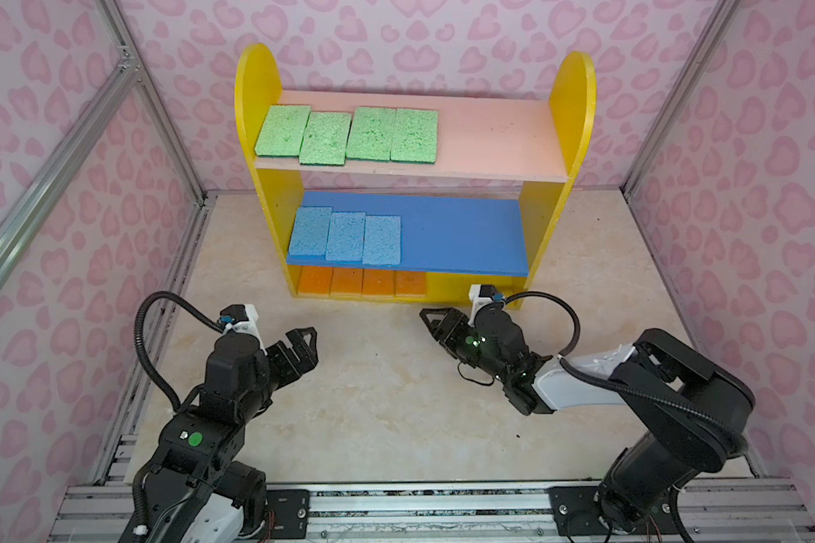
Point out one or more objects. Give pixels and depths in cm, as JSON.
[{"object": "green sponge", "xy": [324, 144], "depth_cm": 70.8}, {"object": "green sponge", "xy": [371, 130], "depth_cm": 72.6}, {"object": "green sponge", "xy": [282, 134], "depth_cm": 71.8}, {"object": "left aluminium frame bars", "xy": [132, 61], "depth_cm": 92.5}, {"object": "yellow shelf with coloured boards", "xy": [316, 246], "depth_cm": 91.9}]
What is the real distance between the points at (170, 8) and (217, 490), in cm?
86.9
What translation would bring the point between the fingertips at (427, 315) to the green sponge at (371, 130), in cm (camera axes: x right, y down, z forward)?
-10.3, -33.1, -16.7
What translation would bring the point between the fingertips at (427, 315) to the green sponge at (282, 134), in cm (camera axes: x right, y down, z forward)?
-24.4, -32.3, -17.5
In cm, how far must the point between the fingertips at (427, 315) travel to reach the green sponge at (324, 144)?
39.9
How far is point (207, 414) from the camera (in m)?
0.570
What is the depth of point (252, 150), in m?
0.700
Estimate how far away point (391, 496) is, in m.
0.781
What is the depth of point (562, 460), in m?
0.813
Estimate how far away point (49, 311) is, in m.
0.748
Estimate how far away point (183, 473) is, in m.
0.502
